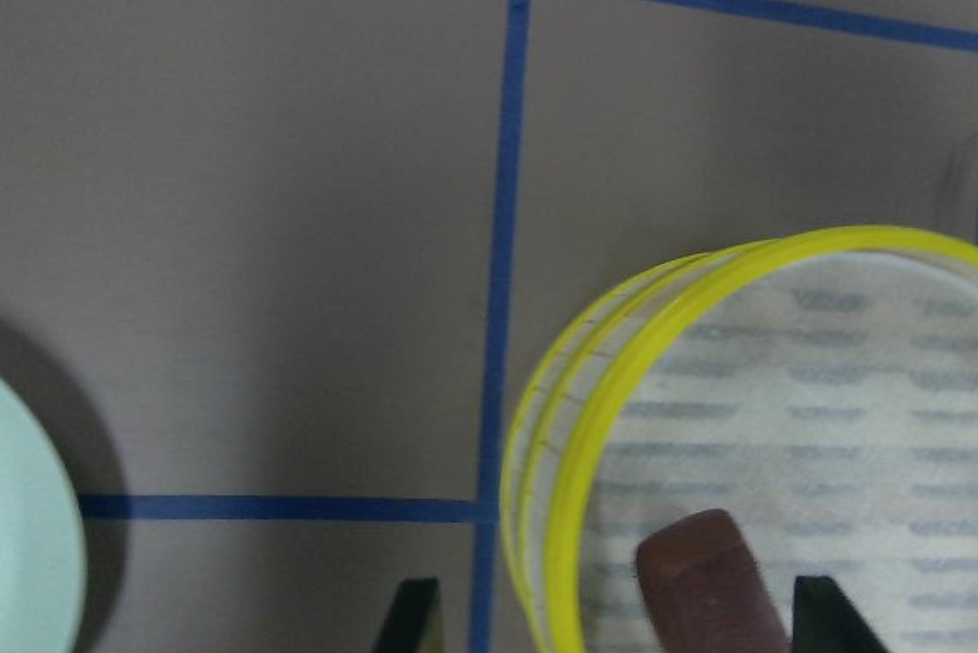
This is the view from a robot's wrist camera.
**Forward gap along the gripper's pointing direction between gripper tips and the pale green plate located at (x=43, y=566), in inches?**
approx. 7.0 in

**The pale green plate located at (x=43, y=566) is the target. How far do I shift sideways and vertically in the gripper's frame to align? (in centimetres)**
23.4 cm left and 6.5 cm down

